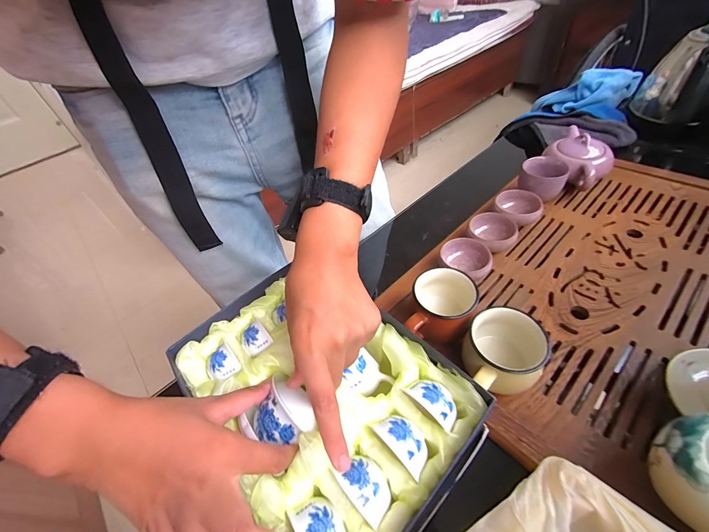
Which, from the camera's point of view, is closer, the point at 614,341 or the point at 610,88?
the point at 614,341

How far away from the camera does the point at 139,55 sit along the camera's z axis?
287mm

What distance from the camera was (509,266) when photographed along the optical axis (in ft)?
1.368

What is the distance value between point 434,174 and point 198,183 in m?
1.698

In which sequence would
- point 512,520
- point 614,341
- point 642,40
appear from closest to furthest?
point 512,520, point 614,341, point 642,40

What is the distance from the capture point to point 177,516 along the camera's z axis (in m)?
0.190

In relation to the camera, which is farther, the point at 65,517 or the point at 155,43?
the point at 65,517

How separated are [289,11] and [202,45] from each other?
0.325 ft

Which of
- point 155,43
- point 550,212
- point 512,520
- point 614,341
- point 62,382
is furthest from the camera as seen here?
point 550,212

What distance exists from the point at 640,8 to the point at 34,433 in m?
1.483

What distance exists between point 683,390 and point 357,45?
0.420 metres

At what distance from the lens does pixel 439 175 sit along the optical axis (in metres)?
1.844

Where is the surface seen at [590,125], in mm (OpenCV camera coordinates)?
(465, -276, 600)

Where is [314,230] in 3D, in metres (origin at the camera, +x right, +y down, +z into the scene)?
(-0.034, -0.030, 0.254)

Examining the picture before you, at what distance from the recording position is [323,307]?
22.9 cm

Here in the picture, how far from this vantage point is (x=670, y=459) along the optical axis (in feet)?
0.697

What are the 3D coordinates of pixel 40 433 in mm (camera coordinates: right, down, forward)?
(-189, 101, 184)

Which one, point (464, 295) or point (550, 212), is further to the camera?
point (550, 212)

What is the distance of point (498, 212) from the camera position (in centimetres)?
44.6

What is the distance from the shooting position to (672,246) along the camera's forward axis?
1.335 ft

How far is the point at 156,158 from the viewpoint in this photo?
33.7 centimetres

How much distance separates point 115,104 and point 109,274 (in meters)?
1.452

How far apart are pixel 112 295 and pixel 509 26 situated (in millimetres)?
2459
